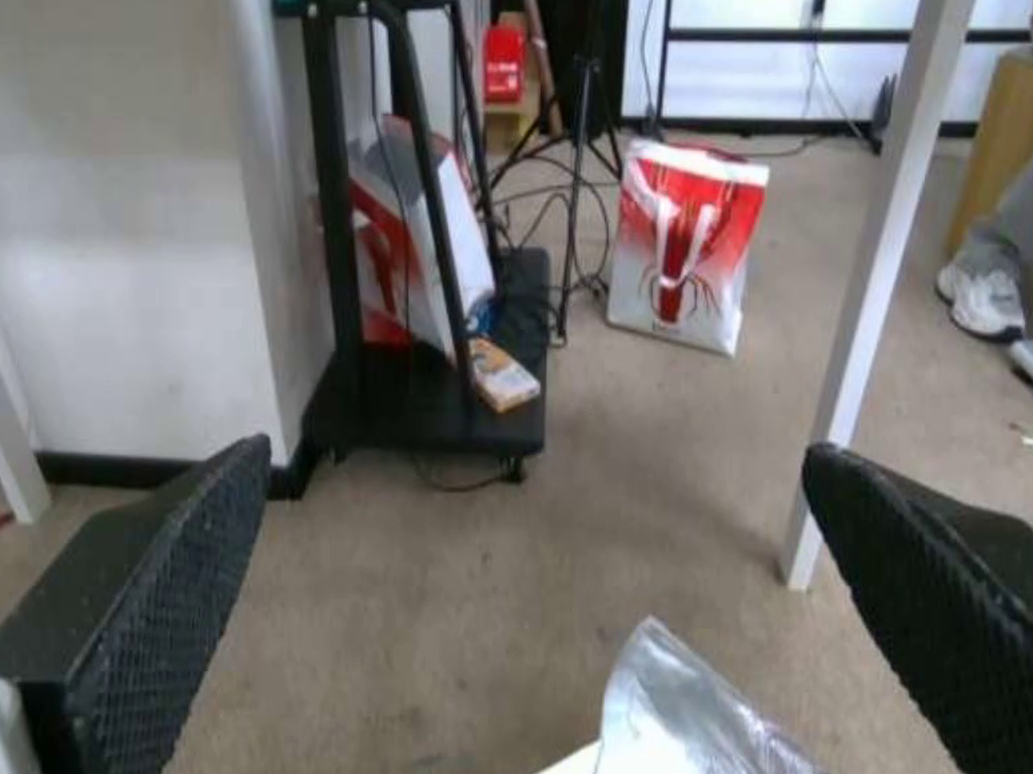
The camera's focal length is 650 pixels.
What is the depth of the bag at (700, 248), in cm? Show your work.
Physical size ≈ 25.9 cm
Edges: (619, 233), (746, 257)
Apparent size = √((746 − 619)² + (257 − 233)²) = 129 px
Depth = focal length × physical size / apparent size = 650 × 25.9 / 129 = 130.5 cm
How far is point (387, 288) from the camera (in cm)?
118.1
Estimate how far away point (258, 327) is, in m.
0.962
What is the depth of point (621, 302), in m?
1.457
